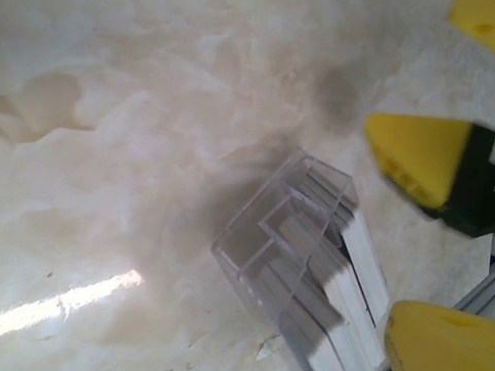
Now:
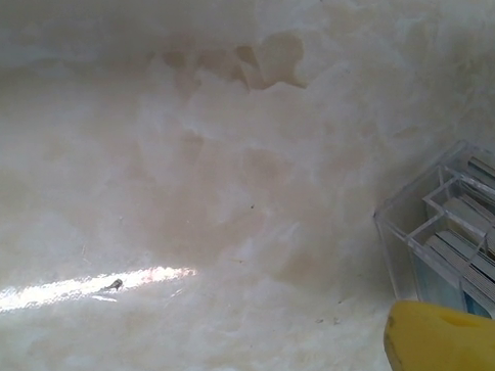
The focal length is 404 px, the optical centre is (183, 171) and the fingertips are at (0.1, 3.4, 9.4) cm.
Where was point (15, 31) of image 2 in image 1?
out of view
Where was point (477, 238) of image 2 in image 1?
[300, 264]
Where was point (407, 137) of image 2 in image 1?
[237, 159]
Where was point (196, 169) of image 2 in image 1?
out of view
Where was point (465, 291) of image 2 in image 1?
[288, 331]
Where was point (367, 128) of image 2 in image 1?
[186, 158]
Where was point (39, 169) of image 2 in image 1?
out of view
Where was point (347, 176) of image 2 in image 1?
[170, 214]
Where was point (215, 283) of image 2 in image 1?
out of view
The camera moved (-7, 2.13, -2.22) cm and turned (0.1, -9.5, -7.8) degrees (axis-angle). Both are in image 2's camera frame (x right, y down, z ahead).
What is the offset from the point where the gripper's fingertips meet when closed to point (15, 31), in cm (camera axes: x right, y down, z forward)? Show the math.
In image 1: out of view, so can't triangulate
Estimated depth: about 14.5 cm
Right of the camera = (x - centre x) * depth / focal length = (15 - 183) * 14.5 / 404 = -6.0 cm
Down from the camera = (y - centre y) * depth / focal length = (31 - 171) * 14.5 / 404 = -5.0 cm
From the fingertips = (right, down, depth) - fingertips = (-6.0, -5.0, 14.5) - (0.1, 3.4, 9.4) = (-6.1, -8.4, 5.1) cm
Between the fingers? no
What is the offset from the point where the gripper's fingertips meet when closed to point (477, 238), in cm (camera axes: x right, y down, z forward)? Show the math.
In image 1: (300, 264)
Lens distortion: small
With the camera's turn undone = (300, 264) rotated by (-0.1, 9.5, 7.8) degrees = (362, 291)
Shift in x = 362 - 477 = -115 px
Pixels from centre = 362 - 183 = 179 px
Depth = (focal length * move right - pixels from centre * move ahead) / shift = (404 * (-7) - 179 * (-2.22)) / (-115) = (-2828 - (-397.38)) / (-115) = -2430.62 / (-115) = 21.1 cm
Right of the camera: about 15.6 cm
Down from the camera: about 3.6 cm
From the fingertips = (right, down, depth) - fingertips = (15.6, 3.6, 21.1) - (0.1, 3.4, 9.4) = (15.5, 0.2, 11.7) cm
Between the fingers? no
